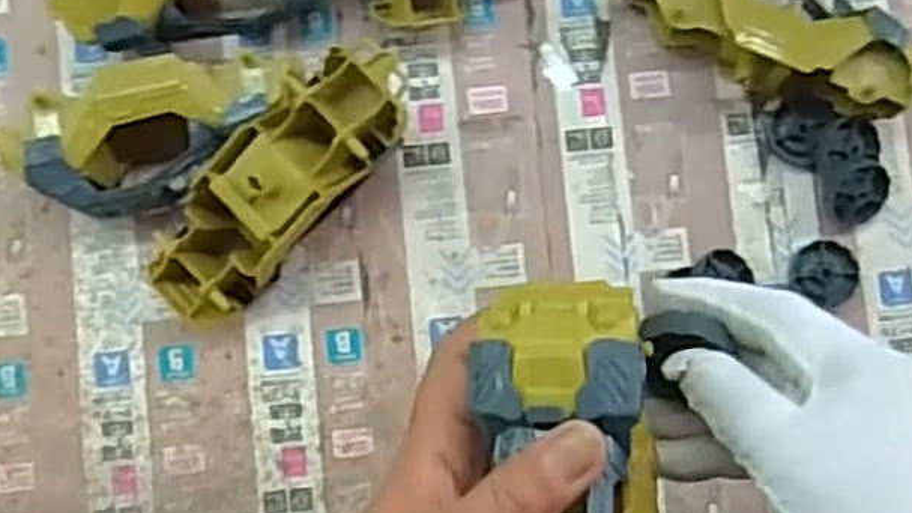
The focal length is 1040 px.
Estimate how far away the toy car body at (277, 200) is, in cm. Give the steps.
Edges: (392, 54), (167, 303)
Actual size ≈ 18.1 cm
Apparent size = √((392 - 167)² + (303 - 54)²) = 336 px
Depth = focal length · actual size / apparent size = 1040 · 18.1 / 336 = 56.0 cm
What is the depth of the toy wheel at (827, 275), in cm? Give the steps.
Edges: (792, 254), (858, 289)
Actual size ≈ 4.2 cm
Apparent size = √((858 - 792)² + (289 - 254)²) = 75 px
Depth = focal length · actual size / apparent size = 1040 · 4.2 / 75 = 58.2 cm
